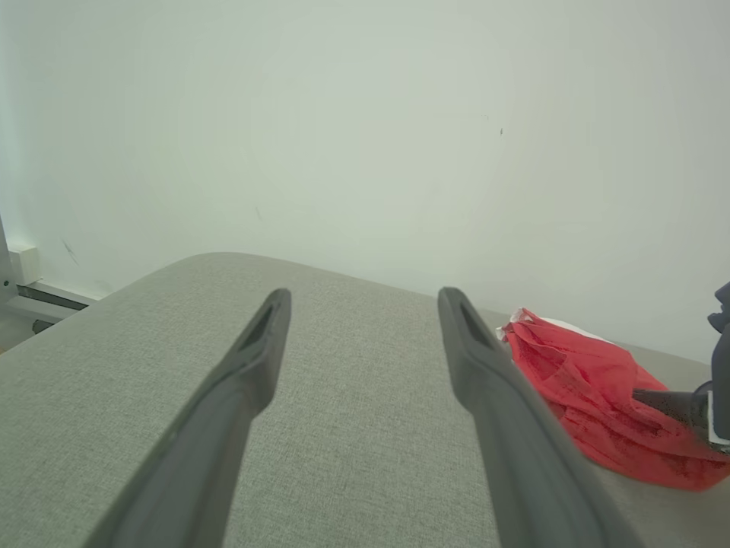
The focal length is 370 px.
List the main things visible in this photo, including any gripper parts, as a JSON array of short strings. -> ["pale wall", "grey surface", "two grey gripper fingers", "crumpled red fabric", "dark object at the right edge"]
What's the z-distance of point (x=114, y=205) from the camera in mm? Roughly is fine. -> about 783 mm
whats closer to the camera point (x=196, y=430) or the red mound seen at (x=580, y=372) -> point (x=196, y=430)
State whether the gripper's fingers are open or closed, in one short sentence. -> The gripper's fingers are open.
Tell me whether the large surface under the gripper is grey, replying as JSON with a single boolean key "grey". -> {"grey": true}
